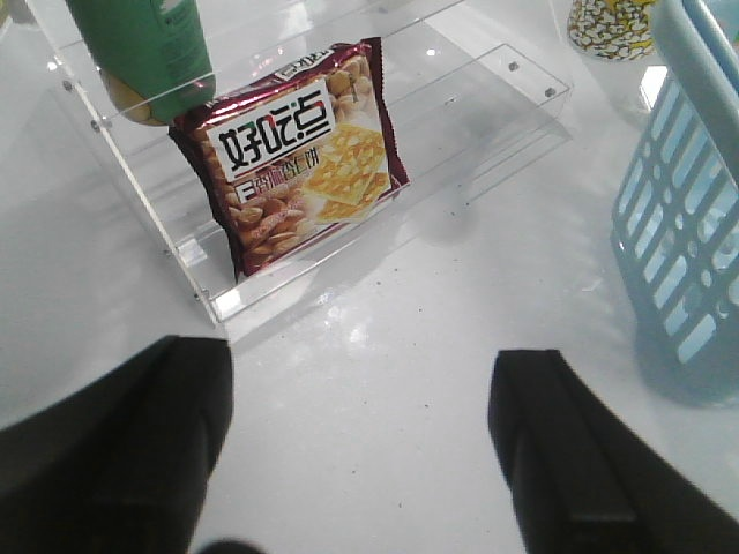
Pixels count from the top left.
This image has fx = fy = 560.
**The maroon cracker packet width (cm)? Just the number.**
13.4

